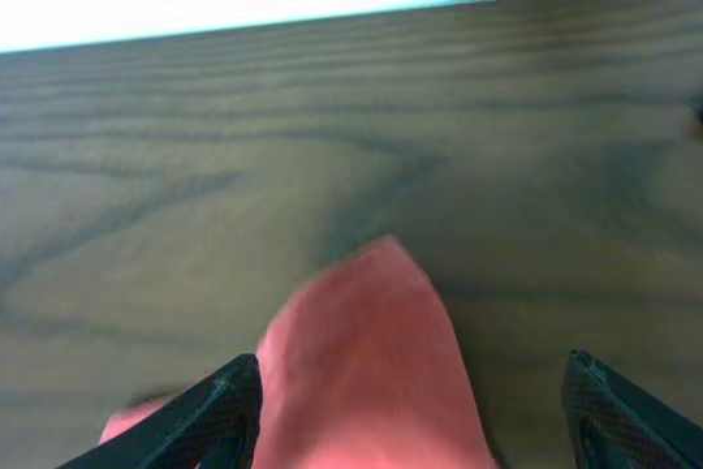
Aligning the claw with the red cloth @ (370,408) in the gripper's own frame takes 0.4 inches left and 1.1 inches down.
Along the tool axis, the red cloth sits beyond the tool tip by 0.8 inches.
